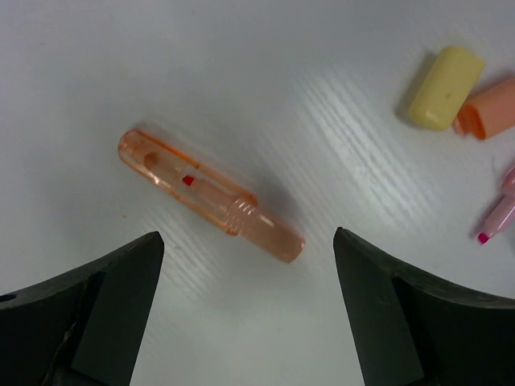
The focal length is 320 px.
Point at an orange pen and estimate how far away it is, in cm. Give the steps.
Position in the image: (210, 195)
Edge pixels: (122, 136), (299, 253)
Size in pixels = √((299 − 122)² + (253 − 136)²) = 212 px
Physical size ≈ 11.9 cm
Depth = focal length × physical size / size in pixels = 320 × 11.9 / 212 = 18.0 cm
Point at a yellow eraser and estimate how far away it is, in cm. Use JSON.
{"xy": [447, 86], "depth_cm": 16.0}
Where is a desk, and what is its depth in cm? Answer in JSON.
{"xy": [242, 64], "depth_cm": 17.1}
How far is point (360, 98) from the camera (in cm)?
17.4
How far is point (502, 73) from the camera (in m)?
0.17
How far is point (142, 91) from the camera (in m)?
0.17
